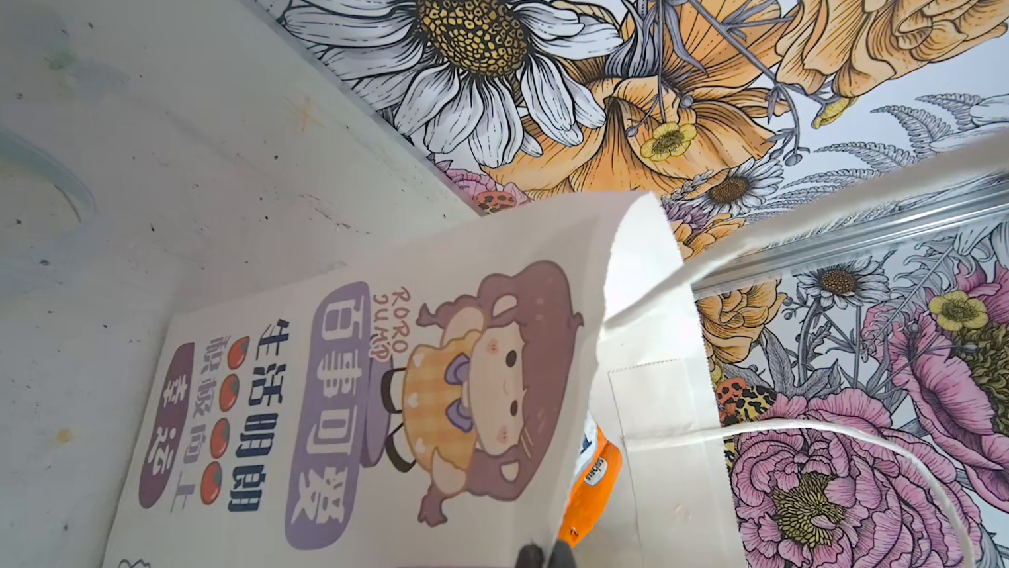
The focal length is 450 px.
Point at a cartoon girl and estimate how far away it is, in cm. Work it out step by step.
Pixel: (476, 391)
Endpoints: (455, 298), (520, 494)
Apparent span = sqrt((520 - 455)^2 + (494 - 298)^2) = 206 px
Physical span: about 6.2 cm
Distance = focal length * physical span / apparent span = 450 * 6.2 / 206 = 13.5 cm
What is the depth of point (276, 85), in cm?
35.6
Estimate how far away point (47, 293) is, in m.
0.215
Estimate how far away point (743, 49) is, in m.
0.437
